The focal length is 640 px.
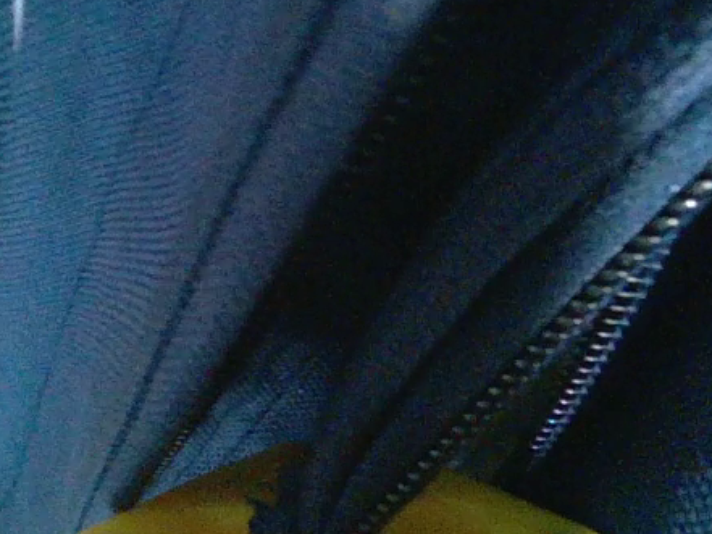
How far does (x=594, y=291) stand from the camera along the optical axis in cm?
6.2

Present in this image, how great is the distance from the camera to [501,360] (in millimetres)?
64

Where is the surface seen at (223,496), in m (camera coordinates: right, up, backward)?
(-0.015, -0.026, -0.074)

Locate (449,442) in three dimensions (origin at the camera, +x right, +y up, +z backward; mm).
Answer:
(9, -18, -66)

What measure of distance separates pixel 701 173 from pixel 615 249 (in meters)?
0.01

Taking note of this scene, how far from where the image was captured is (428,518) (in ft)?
0.23

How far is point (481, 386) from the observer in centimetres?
6.5

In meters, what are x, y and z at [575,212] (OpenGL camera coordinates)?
(0.021, 0.005, -0.061)

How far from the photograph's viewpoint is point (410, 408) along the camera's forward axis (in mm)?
68

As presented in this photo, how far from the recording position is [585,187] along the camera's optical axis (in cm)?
6.0

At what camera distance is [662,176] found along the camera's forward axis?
0.194 feet

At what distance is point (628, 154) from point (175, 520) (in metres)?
0.06

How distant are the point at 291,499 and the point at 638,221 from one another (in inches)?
1.83

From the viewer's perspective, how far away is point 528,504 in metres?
0.07

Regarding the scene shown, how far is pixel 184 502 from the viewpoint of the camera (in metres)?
0.07
